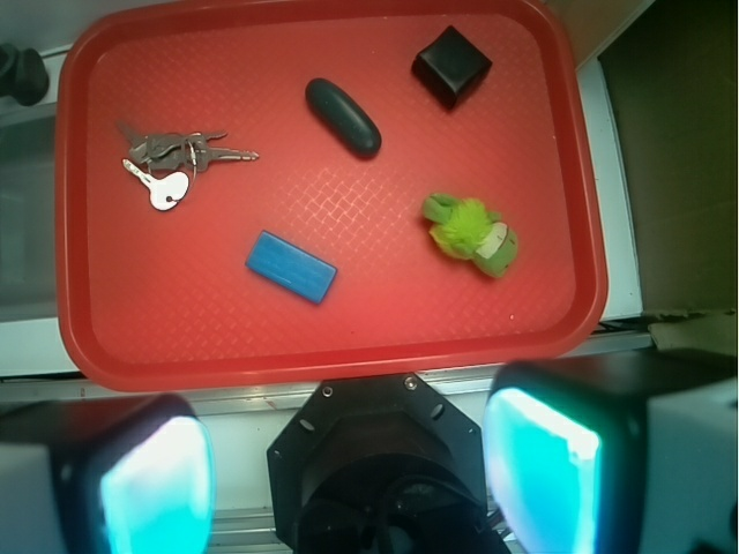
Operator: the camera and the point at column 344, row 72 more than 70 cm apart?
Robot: No
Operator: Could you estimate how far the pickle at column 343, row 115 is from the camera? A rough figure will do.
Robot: 29 cm
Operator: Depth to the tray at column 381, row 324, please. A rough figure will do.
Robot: 29 cm
